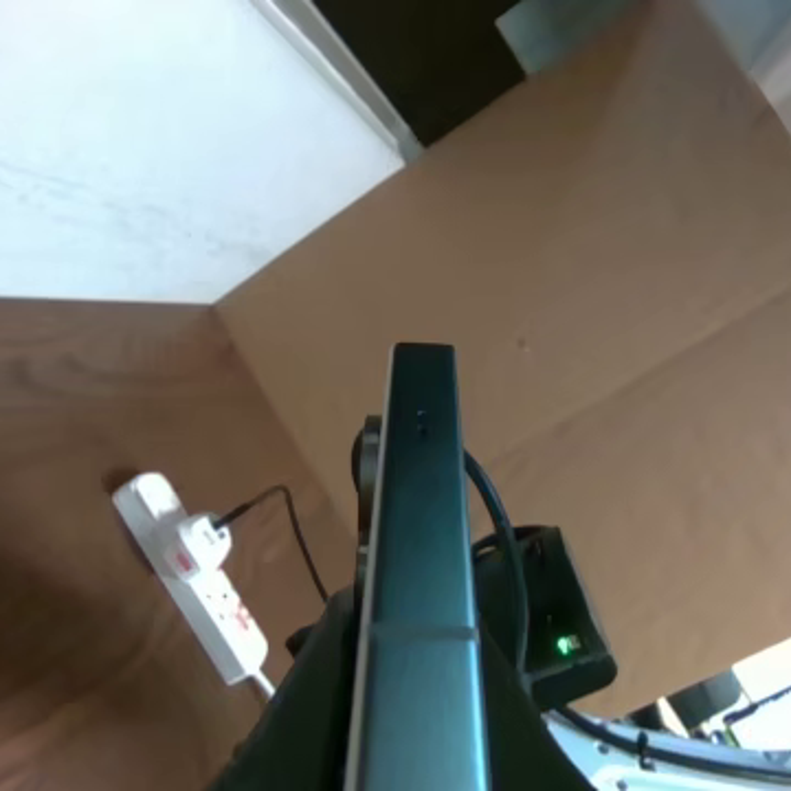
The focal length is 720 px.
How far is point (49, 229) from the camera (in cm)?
59.3
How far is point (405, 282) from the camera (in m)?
0.993
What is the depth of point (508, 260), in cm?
95.1
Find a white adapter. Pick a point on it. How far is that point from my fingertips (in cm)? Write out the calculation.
Where the fingertips would meet: at (398, 649), depth ≈ 9.5 cm
White adapter: at (183, 541), depth ≈ 61.1 cm
Forward = object depth − fingertip depth = 61.1 − 9.5 = 51.6 cm
Right of the fingertips ≈ -19.0 cm
Down from the fingertips ≈ 9.0 cm
Distance = √(forward² + right² + down²) = √(51.6² + (-19.0)² + 9.0²) = 55.7 cm
